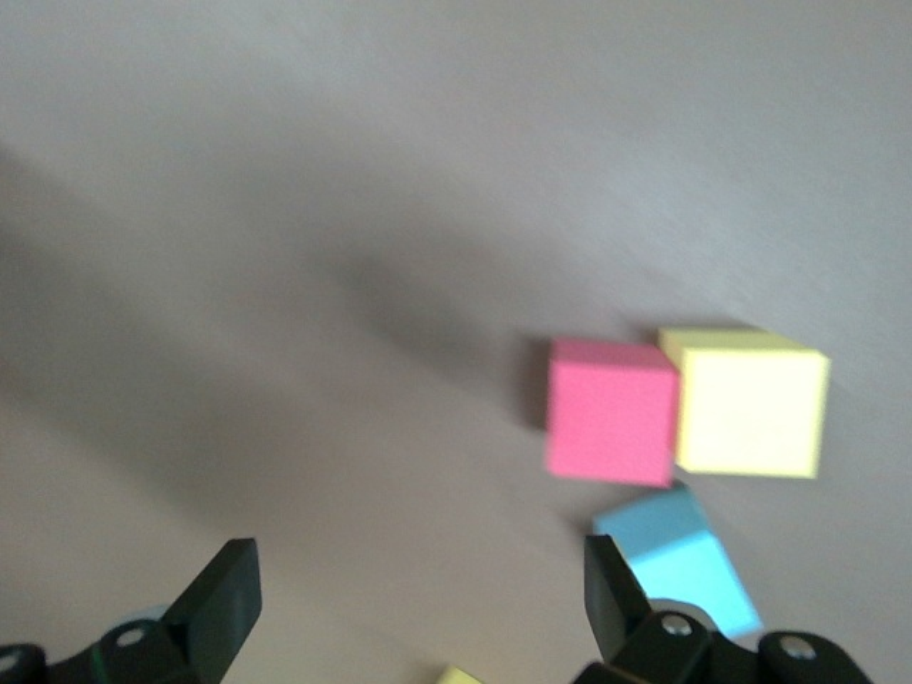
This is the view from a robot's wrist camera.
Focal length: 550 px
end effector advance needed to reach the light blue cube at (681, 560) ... 4.4in
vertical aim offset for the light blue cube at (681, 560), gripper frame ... Down by 2.6in
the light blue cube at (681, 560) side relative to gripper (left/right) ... Right
